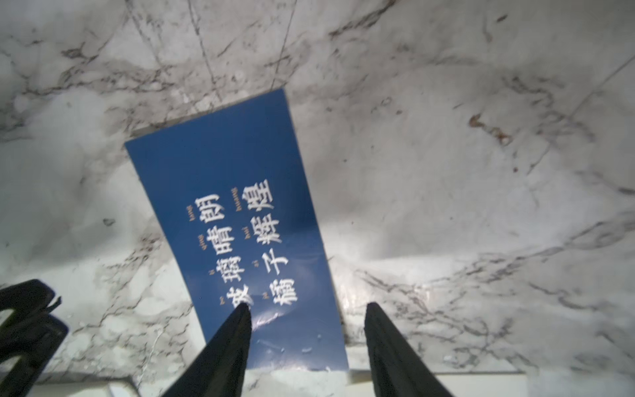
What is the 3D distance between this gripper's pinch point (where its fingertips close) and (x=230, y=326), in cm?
3.3

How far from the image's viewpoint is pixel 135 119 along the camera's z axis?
125mm

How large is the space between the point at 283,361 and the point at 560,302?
14.5 centimetres

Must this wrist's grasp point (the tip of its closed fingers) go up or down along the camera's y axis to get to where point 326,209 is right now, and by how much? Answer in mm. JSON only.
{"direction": "up", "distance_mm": 42}

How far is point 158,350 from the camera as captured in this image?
0.517 ft

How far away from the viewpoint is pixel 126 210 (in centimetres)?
13.9

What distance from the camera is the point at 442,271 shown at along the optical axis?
109mm

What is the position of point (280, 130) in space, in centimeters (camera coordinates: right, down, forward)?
(-1.4, -2.9, 11.0)

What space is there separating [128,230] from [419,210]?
0.172m

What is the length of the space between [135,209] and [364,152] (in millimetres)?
141

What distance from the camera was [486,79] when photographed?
9.0 cm

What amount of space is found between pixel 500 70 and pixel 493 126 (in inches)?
0.79

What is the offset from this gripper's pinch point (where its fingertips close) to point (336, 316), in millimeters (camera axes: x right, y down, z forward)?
(15, 15, 30)

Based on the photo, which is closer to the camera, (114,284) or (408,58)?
(408,58)

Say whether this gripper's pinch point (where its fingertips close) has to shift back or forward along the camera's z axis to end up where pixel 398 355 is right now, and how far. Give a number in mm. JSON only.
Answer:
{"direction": "back", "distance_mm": 29}

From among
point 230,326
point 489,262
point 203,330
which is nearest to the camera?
point 230,326

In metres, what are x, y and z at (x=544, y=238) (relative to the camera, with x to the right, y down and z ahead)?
(0.104, 0.019, 0.098)

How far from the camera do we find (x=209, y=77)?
112 millimetres

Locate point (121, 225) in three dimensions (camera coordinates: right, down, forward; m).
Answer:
(-0.120, 0.020, 0.142)

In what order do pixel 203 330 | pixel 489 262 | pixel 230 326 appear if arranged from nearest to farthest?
1. pixel 230 326
2. pixel 489 262
3. pixel 203 330

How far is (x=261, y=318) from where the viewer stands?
0.135 m

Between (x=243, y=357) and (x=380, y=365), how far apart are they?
2.06 inches

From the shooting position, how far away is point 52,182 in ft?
0.479

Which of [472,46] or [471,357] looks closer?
[472,46]

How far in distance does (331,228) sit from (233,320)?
5.8 cm

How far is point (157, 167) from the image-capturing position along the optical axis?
0.418ft
